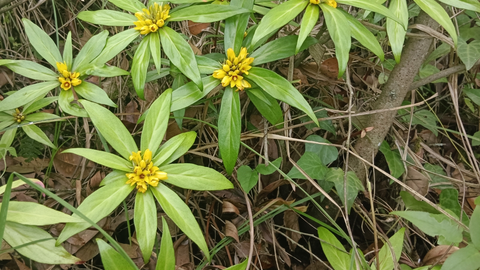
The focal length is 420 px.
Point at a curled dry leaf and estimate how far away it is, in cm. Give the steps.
Location: (439, 254)
Endpoints: (421, 263), (456, 246)
Size in the image = √((456 − 421)² + (263 − 246)²) = 39 px
Physical size ≈ 4.9 cm
Distance from the camera = focal length × physical size ÷ size in the image = 420 × 4.9 ÷ 39 = 52.8 cm
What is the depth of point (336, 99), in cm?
69.1
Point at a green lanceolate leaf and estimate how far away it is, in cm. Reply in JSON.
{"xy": [32, 214], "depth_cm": 45.5}
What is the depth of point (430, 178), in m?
0.651
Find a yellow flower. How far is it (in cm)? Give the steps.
Location: (144, 171)
Endpoints: (137, 150), (146, 190)
Size in the image = √((146 − 137)² + (190 − 150)²) = 41 px
Physical size ≈ 4.5 cm
Distance from the camera = focal length × physical size ÷ size in the image = 420 × 4.5 ÷ 41 = 46.1 cm
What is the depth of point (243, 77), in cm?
50.6
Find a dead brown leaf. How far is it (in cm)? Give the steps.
Location: (293, 226)
Endpoints: (290, 210), (295, 249)
Size in the image = √((295 − 290)² + (249 − 210)²) = 39 px
Physical size ≈ 6.0 cm
Distance from the camera = focal length × physical size ÷ size in the image = 420 × 6.0 ÷ 39 = 64.6 cm
